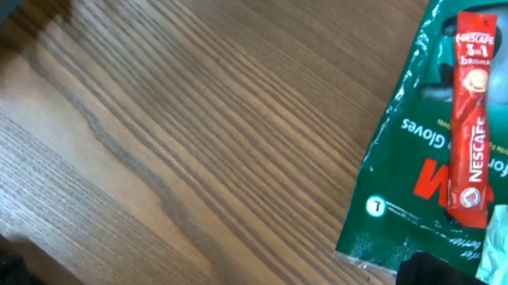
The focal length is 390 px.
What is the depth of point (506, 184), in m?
0.28
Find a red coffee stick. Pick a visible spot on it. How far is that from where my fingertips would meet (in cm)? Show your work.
Where the fingertips would meet: at (216, 274), depth ≈ 9.5 cm
Red coffee stick: at (477, 25), depth ≈ 28.3 cm
Ahead = object depth - fingertip depth = 28.3 - 9.5 = 18.8 cm
Right of the fingertips ≈ 18.8 cm
Down from the fingertips ≈ -11.5 cm
Distance = √(ahead² + right² + down²) = √(18.8² + 18.8² + (-11.5)²) = 29.0 cm
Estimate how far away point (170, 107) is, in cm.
30.0
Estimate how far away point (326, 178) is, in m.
0.30
